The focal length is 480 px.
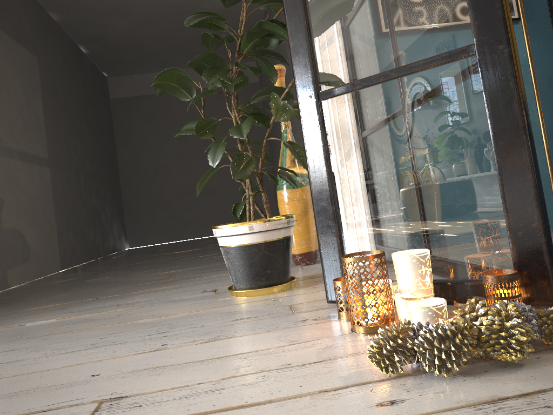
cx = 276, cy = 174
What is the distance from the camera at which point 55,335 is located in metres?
1.67

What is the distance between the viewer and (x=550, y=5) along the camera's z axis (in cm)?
268

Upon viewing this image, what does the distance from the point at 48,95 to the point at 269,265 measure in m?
4.38

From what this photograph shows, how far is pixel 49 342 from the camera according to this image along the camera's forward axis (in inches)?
62.2

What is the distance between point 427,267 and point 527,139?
0.42 m

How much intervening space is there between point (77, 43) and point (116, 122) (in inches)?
74.2

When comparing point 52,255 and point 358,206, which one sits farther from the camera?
point 52,255

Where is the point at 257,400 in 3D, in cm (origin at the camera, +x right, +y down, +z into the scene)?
(-3, 40, 85)

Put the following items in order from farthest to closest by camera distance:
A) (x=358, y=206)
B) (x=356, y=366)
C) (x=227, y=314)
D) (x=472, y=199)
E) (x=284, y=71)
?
1. (x=284, y=71)
2. (x=227, y=314)
3. (x=358, y=206)
4. (x=472, y=199)
5. (x=356, y=366)

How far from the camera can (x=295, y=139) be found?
5313mm

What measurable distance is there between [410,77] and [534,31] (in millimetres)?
1813

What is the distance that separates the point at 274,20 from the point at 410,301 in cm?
134

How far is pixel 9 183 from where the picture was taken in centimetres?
404

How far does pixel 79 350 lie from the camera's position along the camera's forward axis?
1.40m

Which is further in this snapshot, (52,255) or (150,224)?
(150,224)

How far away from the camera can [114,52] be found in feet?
23.7

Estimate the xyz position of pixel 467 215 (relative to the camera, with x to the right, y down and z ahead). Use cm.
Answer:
(50, 11, 124)

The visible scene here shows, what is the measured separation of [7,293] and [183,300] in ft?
7.01

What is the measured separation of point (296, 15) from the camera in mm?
1541

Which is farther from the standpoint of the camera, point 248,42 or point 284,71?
point 284,71

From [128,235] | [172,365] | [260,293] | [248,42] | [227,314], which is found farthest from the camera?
[128,235]

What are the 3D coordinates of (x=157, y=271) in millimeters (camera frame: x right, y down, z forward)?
(-860, 698, 3450)

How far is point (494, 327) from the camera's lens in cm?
82
